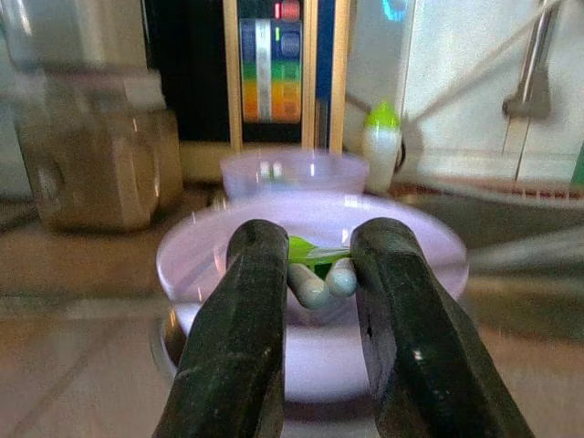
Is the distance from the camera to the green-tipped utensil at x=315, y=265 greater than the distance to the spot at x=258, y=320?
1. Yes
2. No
1
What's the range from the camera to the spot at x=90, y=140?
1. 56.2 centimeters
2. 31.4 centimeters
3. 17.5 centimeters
2
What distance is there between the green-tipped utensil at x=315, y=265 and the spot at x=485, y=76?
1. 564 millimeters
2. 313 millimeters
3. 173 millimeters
1
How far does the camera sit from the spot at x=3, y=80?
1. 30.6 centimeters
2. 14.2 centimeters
1
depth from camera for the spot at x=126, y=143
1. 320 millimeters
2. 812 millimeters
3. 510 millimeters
1
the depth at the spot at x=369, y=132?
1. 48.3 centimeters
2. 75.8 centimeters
1
